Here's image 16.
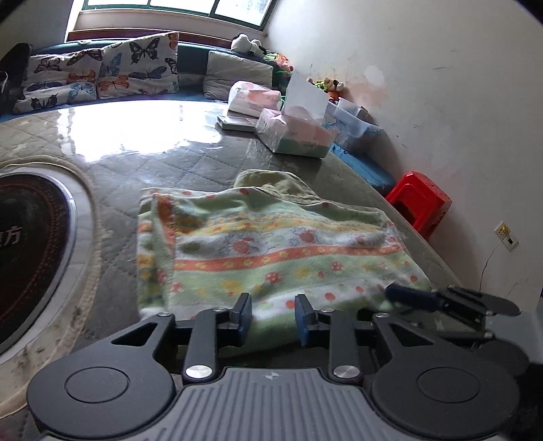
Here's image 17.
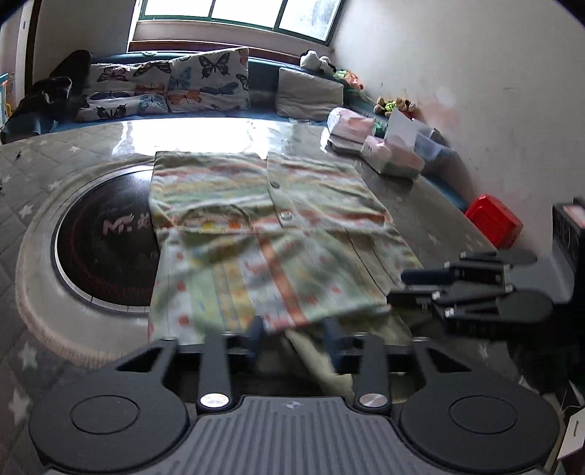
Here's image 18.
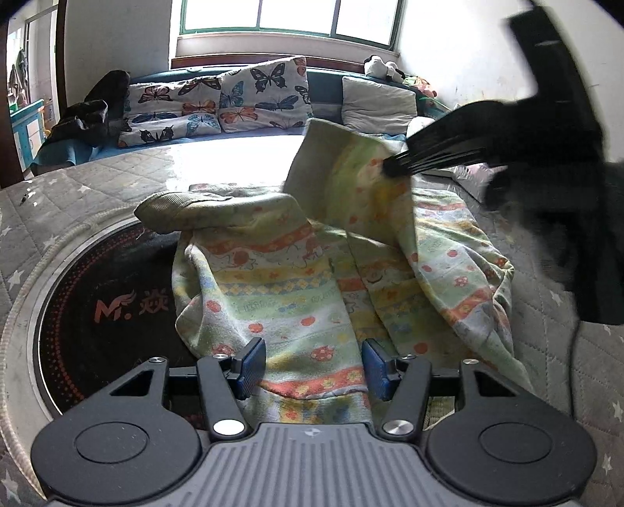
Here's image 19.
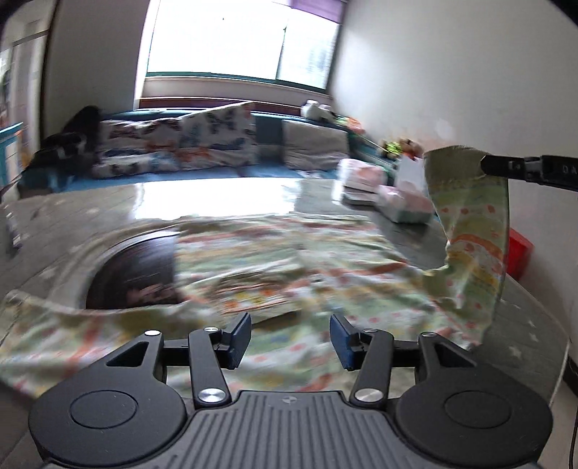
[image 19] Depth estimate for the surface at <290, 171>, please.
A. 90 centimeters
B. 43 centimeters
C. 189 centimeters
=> C
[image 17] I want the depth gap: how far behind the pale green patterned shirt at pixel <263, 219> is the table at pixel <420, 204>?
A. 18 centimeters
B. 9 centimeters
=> A
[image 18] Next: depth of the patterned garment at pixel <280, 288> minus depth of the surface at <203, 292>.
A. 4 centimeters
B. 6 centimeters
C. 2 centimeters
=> A
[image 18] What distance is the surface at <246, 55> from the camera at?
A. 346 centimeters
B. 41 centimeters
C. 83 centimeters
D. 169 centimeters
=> D
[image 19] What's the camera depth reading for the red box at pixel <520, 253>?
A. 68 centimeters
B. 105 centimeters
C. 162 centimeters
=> B
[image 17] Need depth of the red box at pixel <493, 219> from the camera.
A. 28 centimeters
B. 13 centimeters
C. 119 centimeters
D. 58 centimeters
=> C
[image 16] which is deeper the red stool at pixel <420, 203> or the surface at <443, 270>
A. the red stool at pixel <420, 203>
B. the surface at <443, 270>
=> A
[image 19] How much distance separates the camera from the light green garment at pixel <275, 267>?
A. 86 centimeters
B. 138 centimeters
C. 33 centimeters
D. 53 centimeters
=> C
